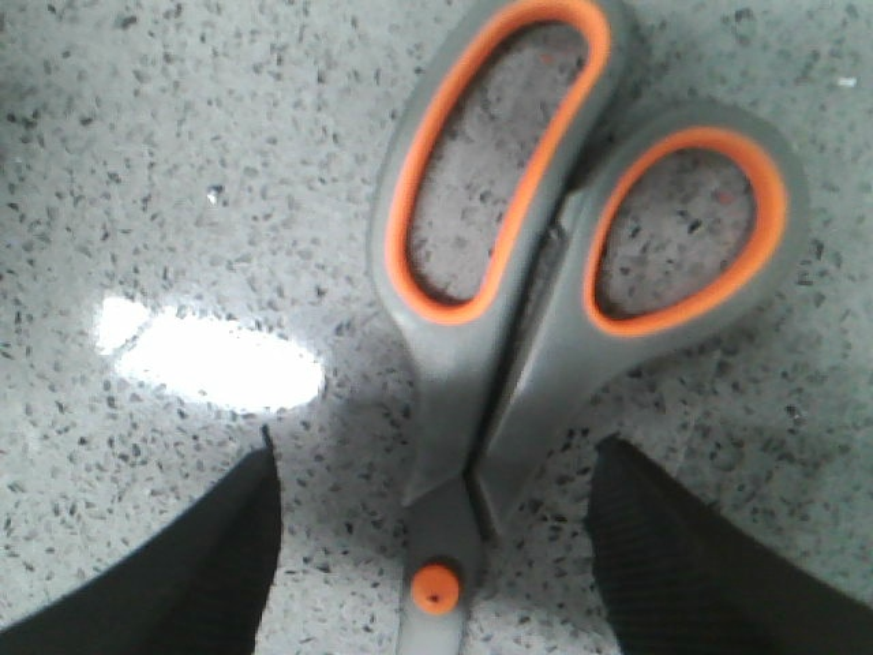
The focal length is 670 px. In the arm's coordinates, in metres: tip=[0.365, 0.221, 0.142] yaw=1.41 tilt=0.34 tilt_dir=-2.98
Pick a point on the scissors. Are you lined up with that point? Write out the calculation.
Scissors: pixel (495, 405)
Going straight down, the gripper lands at: (453, 469)
Error right in the image ≈ 0.009 m
Error up in the image ≈ 0.013 m
Image right, in the arm's axes = (cos(yaw), sin(yaw)) = (cos(1.41), sin(1.41)) = (0.160, 0.987)
Image up, in the arm's axes = (-sin(yaw), cos(yaw)) = (-0.987, 0.160)
Move = error right × image right + error up × image up = 0.009 × (0.160, 0.987) + 0.013 × (-0.987, 0.160) = (-0.011, 0.011) m
Target = tip + move = (0.365, 0.221) + (-0.011, 0.011) = (0.354, 0.232) m
Distance to move = √((-0.011)² + 0.011²) = 0.016 m
Lined up (within 0.02 m)? 0.016 < 0.02, so yes
